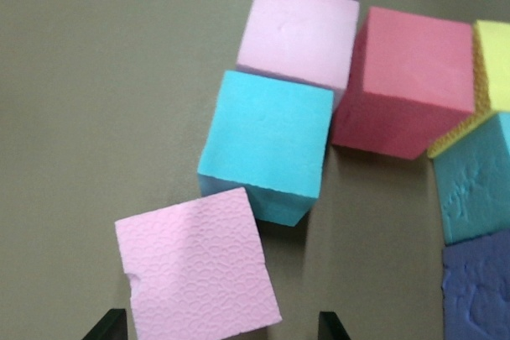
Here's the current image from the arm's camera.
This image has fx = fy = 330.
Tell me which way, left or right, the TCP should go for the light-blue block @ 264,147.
Right
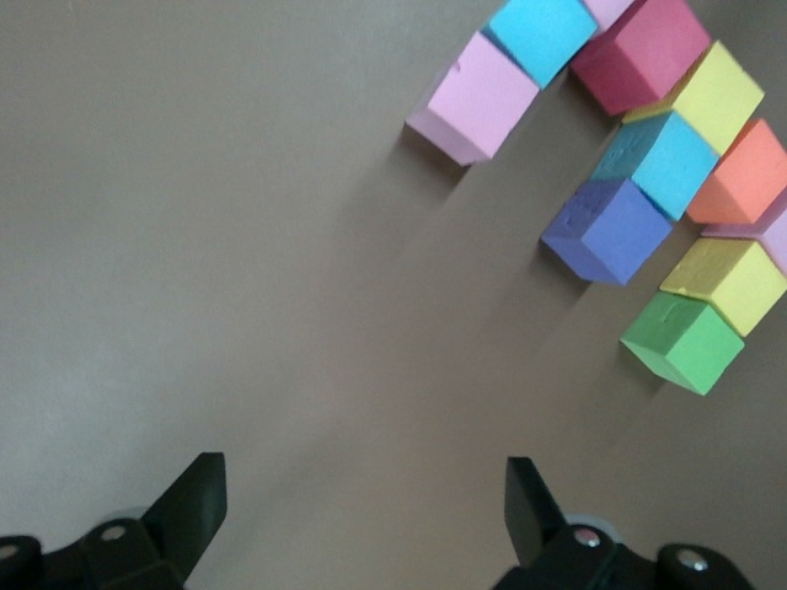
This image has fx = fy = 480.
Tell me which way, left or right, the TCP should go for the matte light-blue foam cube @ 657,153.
Right
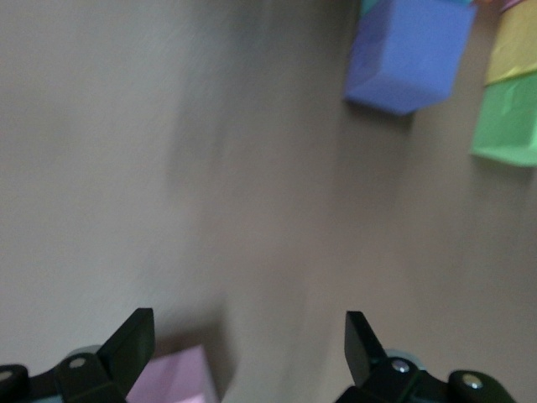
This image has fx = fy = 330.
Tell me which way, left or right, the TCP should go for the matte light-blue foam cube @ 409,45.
Right
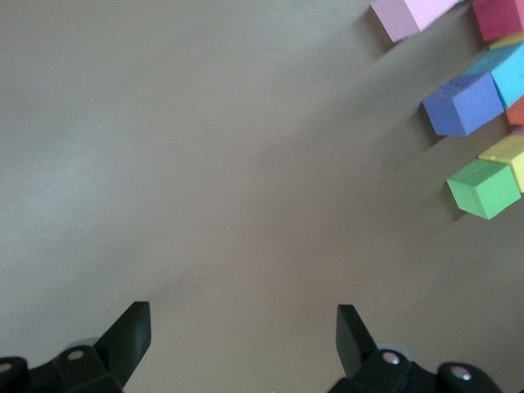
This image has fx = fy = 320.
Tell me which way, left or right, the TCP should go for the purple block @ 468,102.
Right
